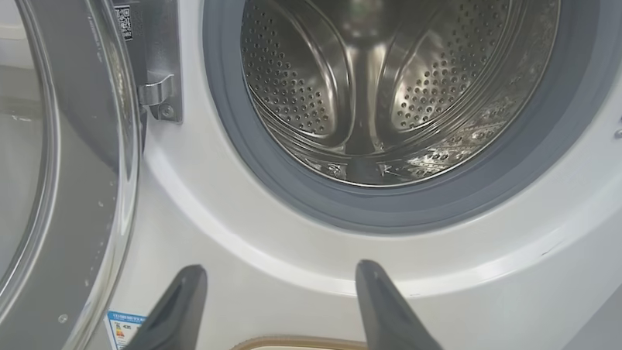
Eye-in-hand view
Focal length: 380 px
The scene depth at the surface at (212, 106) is 0.315 m.
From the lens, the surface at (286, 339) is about 0.442 m away.
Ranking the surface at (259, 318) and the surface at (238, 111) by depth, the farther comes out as the surface at (259, 318).
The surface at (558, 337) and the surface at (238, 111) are 0.455 m apart.
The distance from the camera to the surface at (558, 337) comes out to 0.453 m.
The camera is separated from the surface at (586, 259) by 0.386 m.
